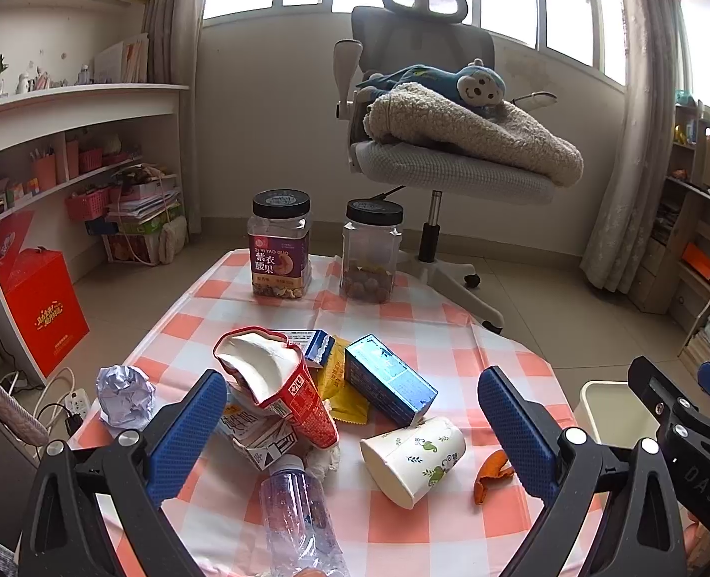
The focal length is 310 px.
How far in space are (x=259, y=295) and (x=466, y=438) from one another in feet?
1.32

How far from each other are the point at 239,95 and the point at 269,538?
1456 millimetres

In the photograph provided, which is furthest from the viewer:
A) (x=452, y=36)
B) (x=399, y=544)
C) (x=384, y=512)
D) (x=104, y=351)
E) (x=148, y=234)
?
(x=148, y=234)

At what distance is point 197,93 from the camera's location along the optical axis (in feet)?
3.51

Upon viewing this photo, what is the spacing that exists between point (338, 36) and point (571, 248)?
5.066 feet

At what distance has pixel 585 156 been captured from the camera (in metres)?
1.12

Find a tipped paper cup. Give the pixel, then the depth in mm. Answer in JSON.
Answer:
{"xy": [414, 458], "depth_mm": 235}

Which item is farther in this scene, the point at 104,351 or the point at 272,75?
the point at 272,75

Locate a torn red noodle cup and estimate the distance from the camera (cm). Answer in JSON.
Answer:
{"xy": [279, 388], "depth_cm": 22.4}

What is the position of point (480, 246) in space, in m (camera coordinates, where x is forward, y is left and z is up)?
(1.406, -0.611, 0.203)

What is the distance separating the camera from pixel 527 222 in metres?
1.33

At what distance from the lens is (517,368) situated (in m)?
0.41

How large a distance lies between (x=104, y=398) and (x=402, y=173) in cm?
56.4

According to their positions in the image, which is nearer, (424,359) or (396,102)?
(424,359)

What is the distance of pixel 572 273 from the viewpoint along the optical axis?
1.37 meters

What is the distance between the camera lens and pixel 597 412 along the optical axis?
0.37m

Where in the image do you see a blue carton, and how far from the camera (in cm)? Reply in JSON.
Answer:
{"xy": [389, 381], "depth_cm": 30.5}

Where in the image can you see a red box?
(41, 310)

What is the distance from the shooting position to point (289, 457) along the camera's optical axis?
24.1cm

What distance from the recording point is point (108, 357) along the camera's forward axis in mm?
662

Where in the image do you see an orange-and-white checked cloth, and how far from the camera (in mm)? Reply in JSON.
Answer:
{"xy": [424, 325], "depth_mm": 486}

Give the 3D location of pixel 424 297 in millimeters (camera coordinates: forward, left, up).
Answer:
(562, -128, -16)

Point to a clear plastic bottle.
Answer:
(299, 511)
